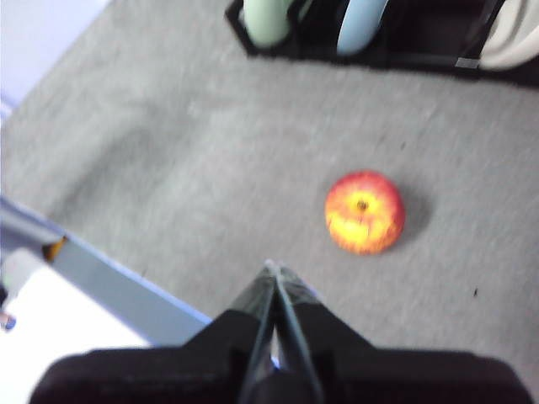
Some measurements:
Width-wise, the apple near <365, 214> comes in at seven centimetres.
The camera's distance to the apple near <365, 214> comes out to thirty-two centimetres.
